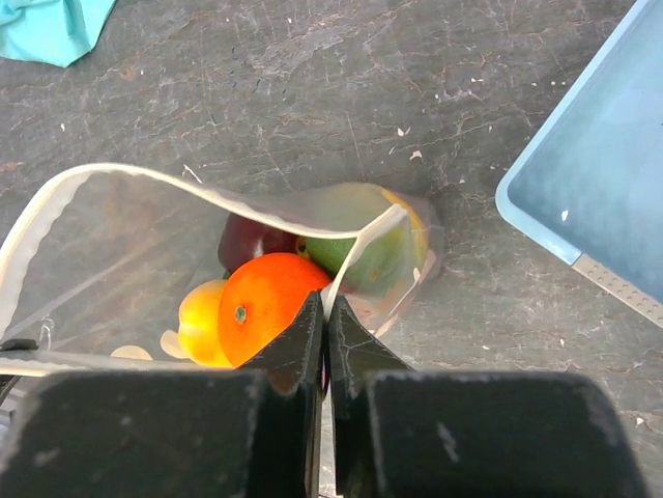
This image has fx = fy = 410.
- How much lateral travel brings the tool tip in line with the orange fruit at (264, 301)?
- 3.4cm left.
